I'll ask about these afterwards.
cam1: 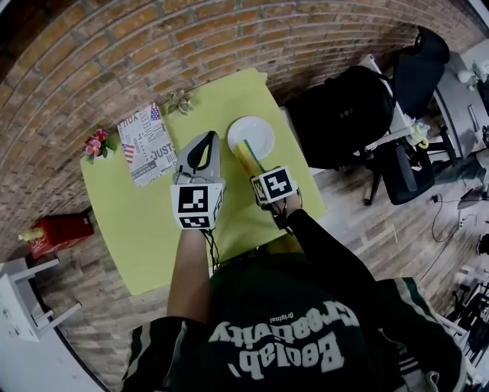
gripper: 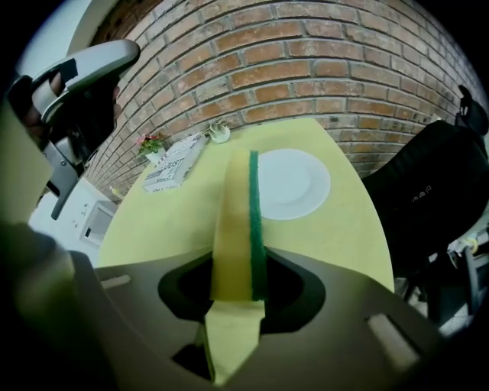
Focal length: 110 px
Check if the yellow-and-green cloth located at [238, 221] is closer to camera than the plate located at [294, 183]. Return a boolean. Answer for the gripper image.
True

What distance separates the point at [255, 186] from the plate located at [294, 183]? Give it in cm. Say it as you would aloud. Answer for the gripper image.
Nine centimetres

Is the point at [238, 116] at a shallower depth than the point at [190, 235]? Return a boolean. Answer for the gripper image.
False

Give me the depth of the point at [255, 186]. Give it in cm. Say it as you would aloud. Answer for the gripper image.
Twelve centimetres

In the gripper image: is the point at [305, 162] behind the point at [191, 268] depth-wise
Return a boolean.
True

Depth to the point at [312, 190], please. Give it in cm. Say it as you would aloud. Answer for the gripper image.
Sixteen centimetres

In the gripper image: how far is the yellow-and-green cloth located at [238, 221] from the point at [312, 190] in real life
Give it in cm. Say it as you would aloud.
Twelve centimetres

